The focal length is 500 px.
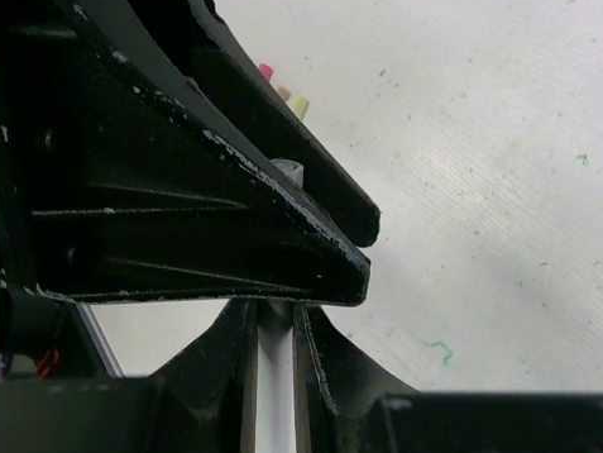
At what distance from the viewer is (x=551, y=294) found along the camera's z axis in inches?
11.79

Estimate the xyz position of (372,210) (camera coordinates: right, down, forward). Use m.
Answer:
(0.019, -0.004, 0.137)

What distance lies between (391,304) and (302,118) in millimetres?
174

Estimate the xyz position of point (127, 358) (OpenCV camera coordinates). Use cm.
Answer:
(-16.2, 12.3, 45.7)

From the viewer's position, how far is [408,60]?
38.4 centimetres

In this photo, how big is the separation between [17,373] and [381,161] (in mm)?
439

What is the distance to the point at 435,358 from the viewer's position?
0.32 metres

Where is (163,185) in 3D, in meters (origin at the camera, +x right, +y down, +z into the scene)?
(-0.032, -0.009, 0.113)

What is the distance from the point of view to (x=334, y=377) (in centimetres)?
8.3

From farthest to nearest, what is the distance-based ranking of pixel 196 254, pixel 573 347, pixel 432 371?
pixel 432 371 → pixel 573 347 → pixel 196 254

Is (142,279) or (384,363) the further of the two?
(384,363)

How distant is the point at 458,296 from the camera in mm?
325

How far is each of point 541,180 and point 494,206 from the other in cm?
3.2

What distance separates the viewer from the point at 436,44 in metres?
0.38

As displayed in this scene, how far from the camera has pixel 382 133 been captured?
1.248ft

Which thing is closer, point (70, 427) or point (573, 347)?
point (70, 427)

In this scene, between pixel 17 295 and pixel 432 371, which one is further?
pixel 17 295

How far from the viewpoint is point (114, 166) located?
11.2 cm

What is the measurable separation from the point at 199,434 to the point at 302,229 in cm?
7.5

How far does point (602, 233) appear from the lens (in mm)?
294

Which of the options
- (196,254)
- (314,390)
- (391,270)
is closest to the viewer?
(314,390)

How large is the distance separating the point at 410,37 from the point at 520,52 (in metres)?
0.08

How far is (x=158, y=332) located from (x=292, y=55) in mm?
277
